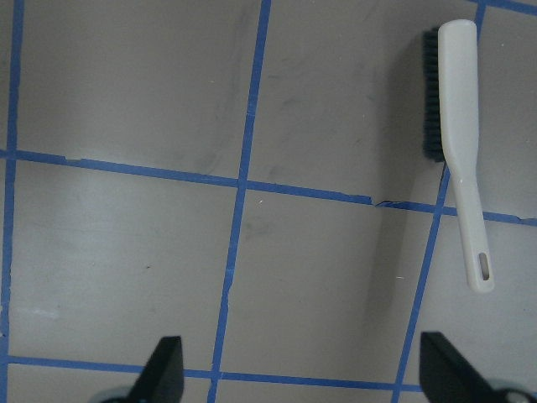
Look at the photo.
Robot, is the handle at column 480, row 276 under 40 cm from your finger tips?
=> Yes
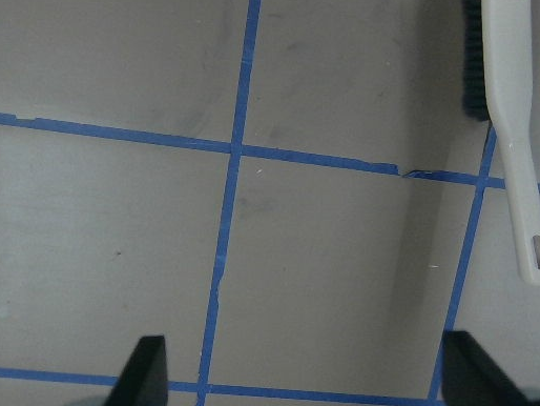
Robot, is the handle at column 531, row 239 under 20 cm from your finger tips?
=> No
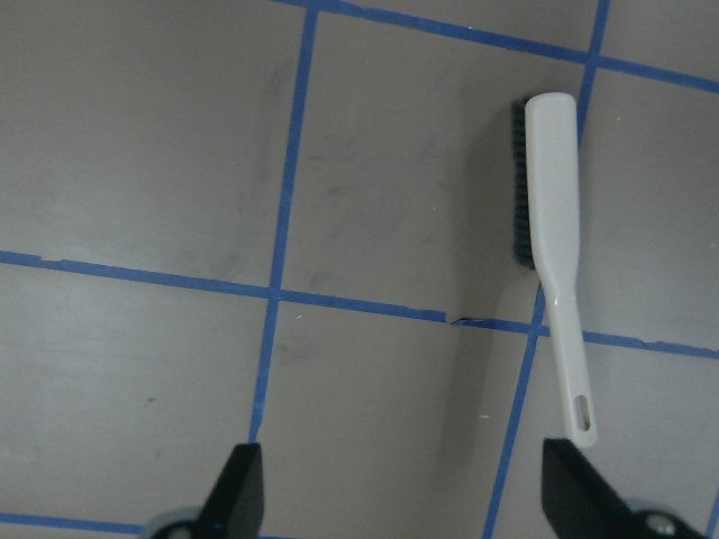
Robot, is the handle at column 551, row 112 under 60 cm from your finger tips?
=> Yes
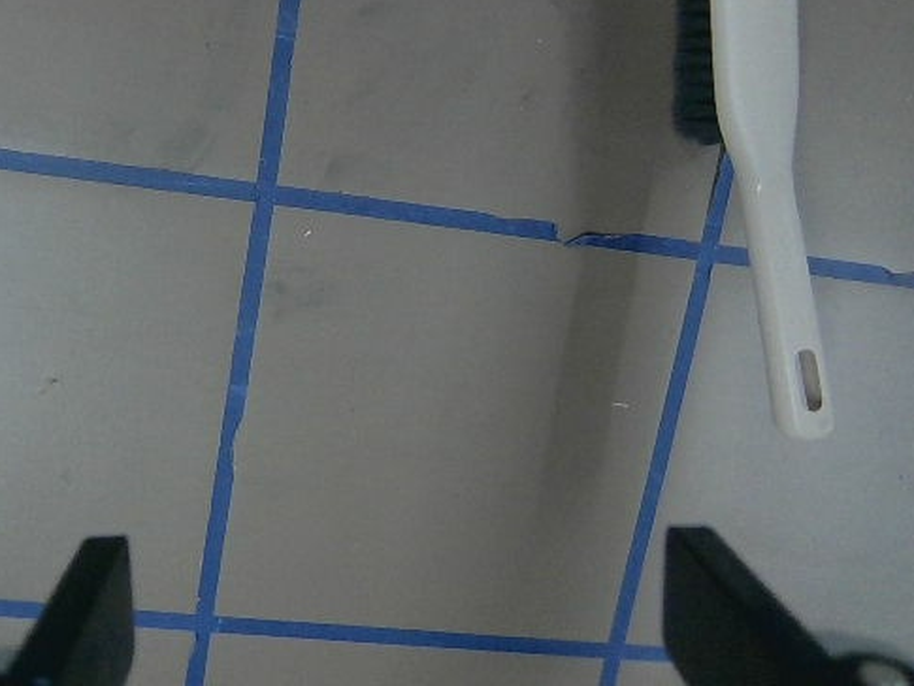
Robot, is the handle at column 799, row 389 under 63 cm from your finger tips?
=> Yes
